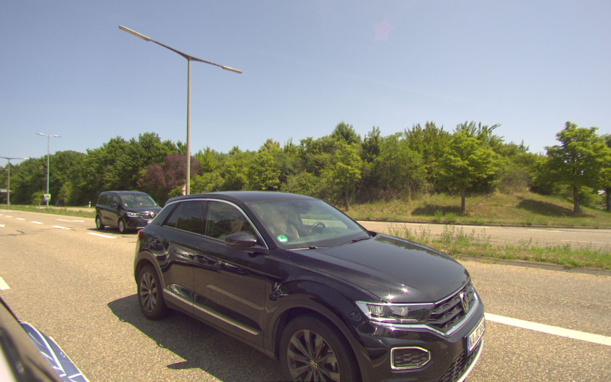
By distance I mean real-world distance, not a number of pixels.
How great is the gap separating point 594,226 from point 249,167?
3191 cm

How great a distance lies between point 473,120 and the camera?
37.0 metres

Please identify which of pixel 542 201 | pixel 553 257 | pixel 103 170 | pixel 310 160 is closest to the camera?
pixel 553 257

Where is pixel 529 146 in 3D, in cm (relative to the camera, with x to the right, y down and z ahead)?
(2813, -514, 3907)

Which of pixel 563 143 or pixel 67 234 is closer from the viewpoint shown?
pixel 67 234

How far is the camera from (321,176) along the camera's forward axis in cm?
3164

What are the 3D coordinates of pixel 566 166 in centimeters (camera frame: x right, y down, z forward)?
(2071, -177, 2476)

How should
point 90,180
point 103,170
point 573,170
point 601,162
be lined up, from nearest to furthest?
point 601,162 → point 573,170 → point 103,170 → point 90,180

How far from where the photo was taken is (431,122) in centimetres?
3241

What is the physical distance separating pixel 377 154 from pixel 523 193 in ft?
46.1

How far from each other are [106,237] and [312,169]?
2445 cm

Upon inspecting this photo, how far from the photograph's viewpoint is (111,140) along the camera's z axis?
6204cm

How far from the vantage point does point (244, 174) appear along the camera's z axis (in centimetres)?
3386

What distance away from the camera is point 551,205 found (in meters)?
26.8

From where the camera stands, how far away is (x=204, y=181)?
145ft

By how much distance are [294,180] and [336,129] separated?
10615 millimetres

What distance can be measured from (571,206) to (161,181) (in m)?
48.5

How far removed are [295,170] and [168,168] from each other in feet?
72.9

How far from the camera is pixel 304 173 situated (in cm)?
3299

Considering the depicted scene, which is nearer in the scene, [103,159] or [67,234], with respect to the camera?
[67,234]

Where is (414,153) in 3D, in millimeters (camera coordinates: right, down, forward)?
(10178, -3181, 28303)

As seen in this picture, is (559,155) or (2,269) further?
(559,155)

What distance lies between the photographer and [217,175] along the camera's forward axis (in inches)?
1740
